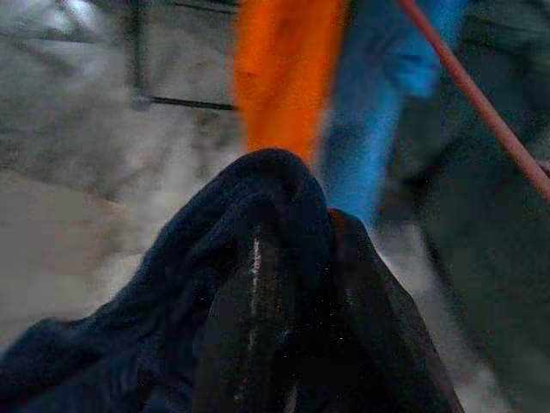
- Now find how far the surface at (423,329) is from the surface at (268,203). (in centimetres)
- roughly 3.9cm
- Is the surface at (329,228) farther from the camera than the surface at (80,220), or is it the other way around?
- The surface at (80,220) is further away.
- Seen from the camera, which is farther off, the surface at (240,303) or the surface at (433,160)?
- The surface at (433,160), by depth.
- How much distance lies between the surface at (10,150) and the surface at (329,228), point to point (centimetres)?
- ~106.8cm
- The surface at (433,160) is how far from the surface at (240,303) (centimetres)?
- approx 99.1cm
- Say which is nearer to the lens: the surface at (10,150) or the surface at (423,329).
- The surface at (423,329) is nearer.
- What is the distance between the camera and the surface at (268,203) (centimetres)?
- The depth is 7.7cm.
